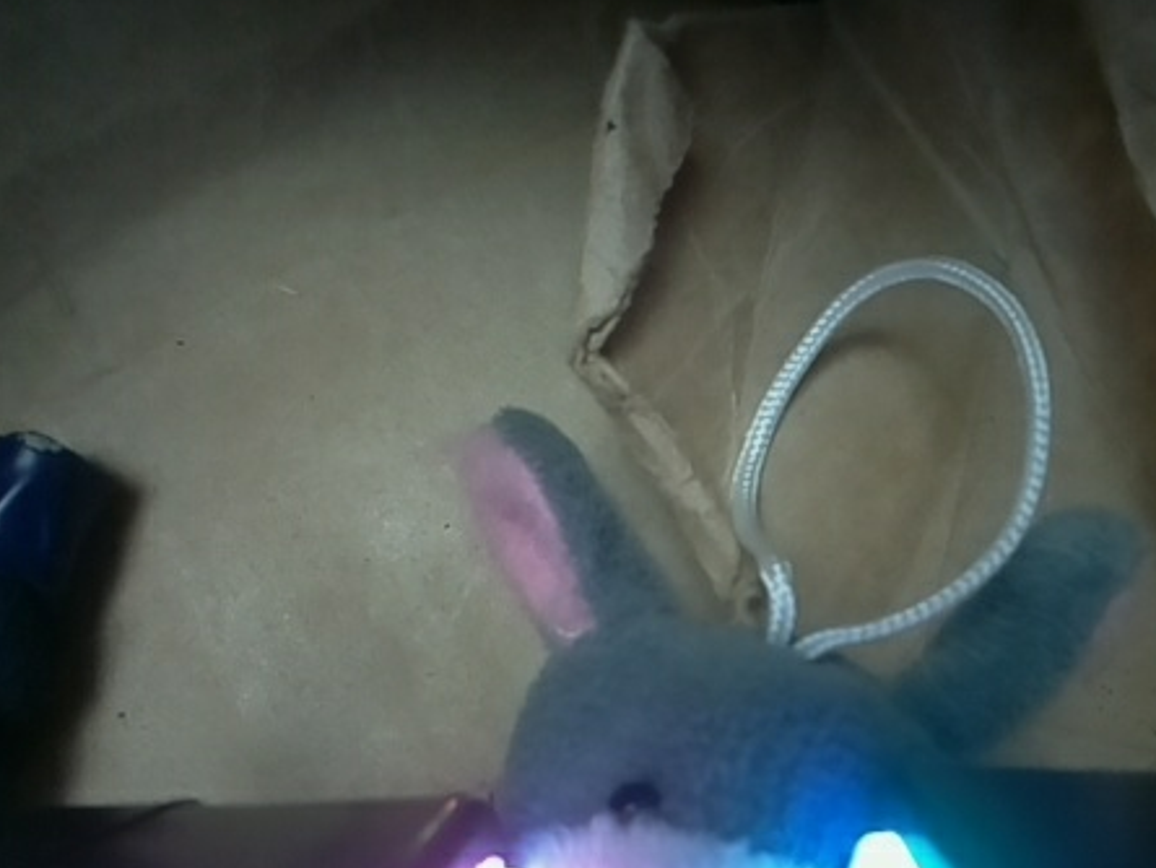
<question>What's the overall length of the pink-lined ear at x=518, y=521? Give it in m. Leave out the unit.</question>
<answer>0.025</answer>
